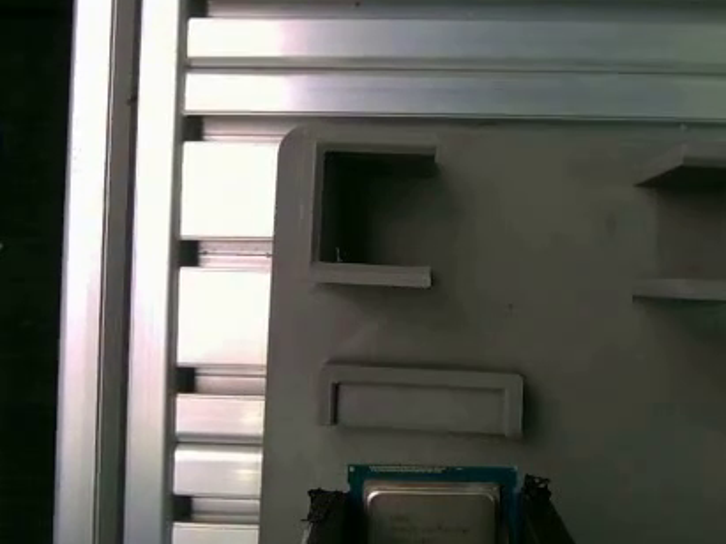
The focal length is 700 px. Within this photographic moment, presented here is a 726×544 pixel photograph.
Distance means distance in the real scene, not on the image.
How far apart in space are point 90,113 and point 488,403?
0.502 ft

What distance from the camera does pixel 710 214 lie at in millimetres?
206

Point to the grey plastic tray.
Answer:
(622, 391)

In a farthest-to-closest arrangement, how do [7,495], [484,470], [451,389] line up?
1. [7,495]
2. [451,389]
3. [484,470]

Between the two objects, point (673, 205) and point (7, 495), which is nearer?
point (673, 205)

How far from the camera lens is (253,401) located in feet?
0.736

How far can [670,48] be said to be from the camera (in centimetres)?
21.4

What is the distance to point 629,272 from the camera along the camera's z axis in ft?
0.683

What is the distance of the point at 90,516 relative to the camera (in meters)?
0.228

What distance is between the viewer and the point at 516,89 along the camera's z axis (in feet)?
0.713

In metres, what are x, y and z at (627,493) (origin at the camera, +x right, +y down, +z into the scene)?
(0.080, 0.067, 0.209)

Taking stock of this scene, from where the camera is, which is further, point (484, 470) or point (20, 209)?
point (20, 209)

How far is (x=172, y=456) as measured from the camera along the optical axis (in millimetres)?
227

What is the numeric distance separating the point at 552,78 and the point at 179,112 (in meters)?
0.119

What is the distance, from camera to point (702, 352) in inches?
8.15

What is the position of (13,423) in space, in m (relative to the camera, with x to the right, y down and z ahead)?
(-0.539, 0.232, 1.104)

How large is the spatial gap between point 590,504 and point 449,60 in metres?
0.143

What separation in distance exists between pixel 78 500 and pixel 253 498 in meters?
0.056
